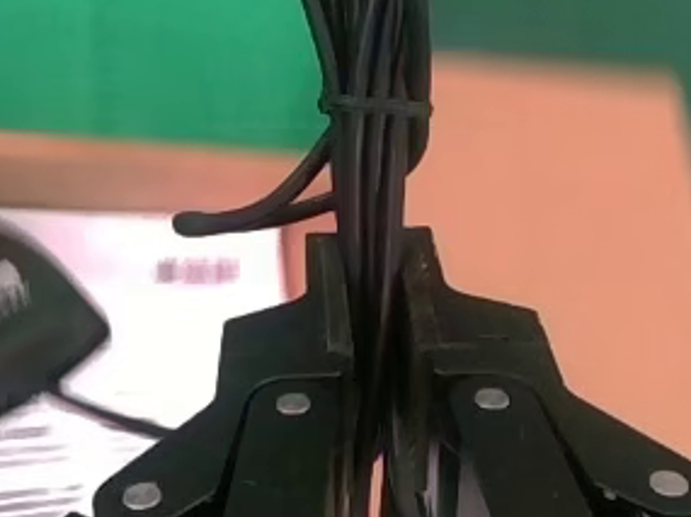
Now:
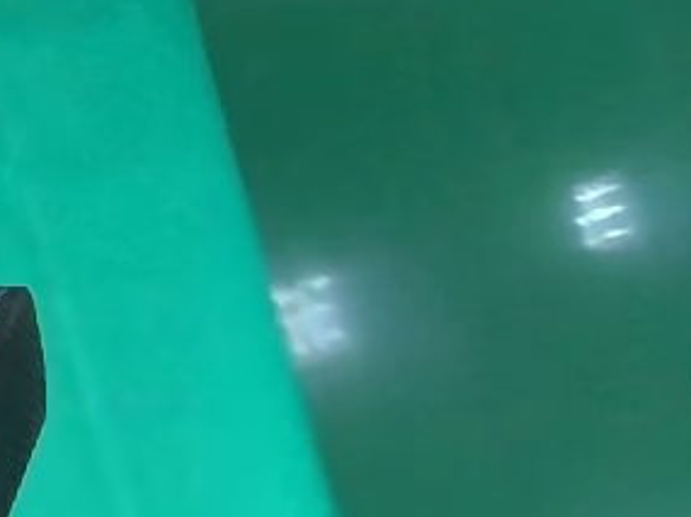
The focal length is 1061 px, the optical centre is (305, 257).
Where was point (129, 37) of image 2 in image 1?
out of view
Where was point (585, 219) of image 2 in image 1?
out of view
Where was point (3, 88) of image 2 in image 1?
out of view
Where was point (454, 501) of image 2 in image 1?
out of view
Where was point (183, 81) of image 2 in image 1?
out of view
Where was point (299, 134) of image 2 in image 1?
out of view
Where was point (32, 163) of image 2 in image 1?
out of view
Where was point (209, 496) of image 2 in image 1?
out of view
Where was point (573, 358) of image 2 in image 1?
out of view
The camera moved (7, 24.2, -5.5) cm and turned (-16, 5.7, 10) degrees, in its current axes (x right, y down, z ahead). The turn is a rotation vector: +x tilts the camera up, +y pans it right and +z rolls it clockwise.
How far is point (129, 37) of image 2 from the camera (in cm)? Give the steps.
Same point in image 1: out of view, so can't triangulate
Depth ≈ 45.8 cm
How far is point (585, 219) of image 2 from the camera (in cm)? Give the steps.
Same point in image 1: out of view, so can't triangulate
Depth ≈ 64.1 cm
